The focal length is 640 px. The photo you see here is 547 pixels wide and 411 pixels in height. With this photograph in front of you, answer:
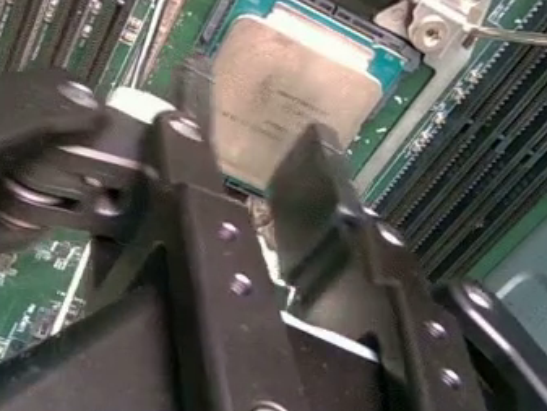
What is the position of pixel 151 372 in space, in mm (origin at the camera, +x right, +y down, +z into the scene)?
(-13, 18, 70)

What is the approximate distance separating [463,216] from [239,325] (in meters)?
0.135

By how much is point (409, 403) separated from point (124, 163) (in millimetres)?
57

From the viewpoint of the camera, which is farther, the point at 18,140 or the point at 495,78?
the point at 495,78

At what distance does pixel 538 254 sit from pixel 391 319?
116 millimetres

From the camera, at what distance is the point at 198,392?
0.066 meters

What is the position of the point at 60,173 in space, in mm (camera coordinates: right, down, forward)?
(-34, -5, 100)

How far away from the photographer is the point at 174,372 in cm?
7.2

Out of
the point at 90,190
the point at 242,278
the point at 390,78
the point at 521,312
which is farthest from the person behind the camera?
the point at 521,312

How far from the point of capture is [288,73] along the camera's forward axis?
15.9cm

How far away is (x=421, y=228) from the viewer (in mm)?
198

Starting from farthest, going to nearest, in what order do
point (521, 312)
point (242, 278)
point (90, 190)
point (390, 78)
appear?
1. point (521, 312)
2. point (390, 78)
3. point (90, 190)
4. point (242, 278)

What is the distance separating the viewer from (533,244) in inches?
7.97

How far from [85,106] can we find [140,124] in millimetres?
17

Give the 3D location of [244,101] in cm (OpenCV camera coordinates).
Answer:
(-0.8, -2.7, 16.3)

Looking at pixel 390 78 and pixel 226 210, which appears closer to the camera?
pixel 226 210

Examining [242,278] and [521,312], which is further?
[521,312]

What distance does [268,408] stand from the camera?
0.067m

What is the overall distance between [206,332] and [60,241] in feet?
0.463

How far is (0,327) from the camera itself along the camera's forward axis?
220mm

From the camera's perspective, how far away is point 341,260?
11.7 cm

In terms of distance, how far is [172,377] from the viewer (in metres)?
0.071
